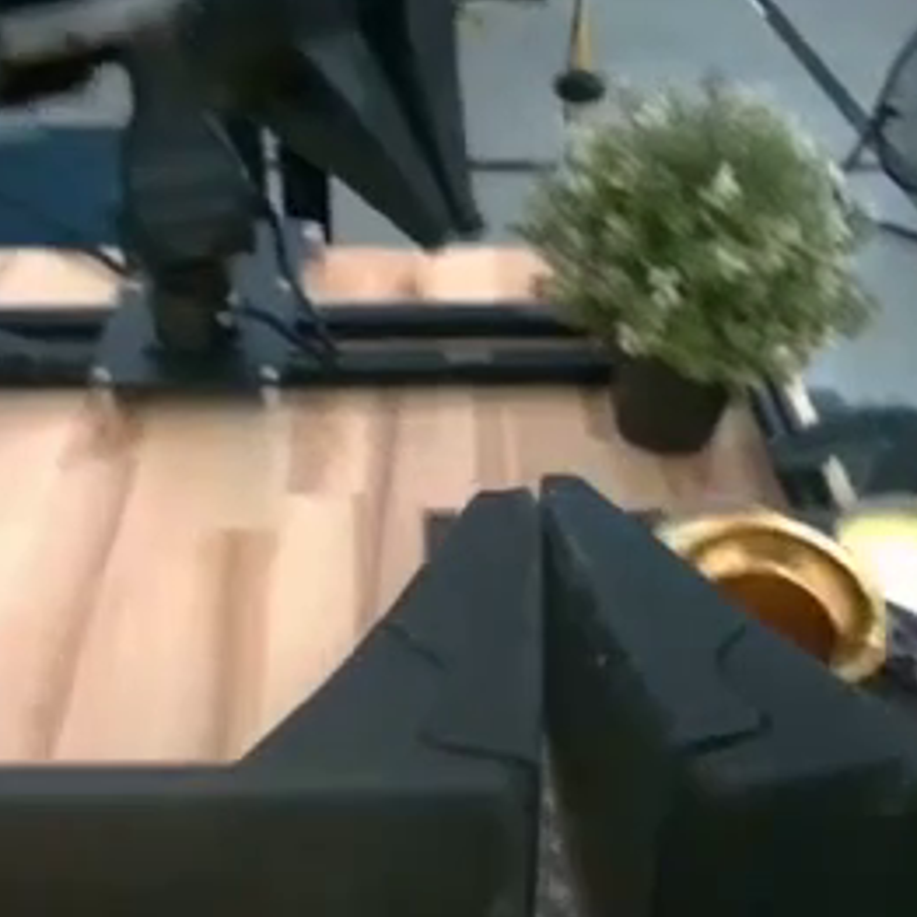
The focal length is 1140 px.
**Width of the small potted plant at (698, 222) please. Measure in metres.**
To fit around the small potted plant at (698, 222), the fingers should spread 0.155 m.

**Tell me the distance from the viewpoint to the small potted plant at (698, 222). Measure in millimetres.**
The z-distance from the camera to the small potted plant at (698, 222) is 580 mm.

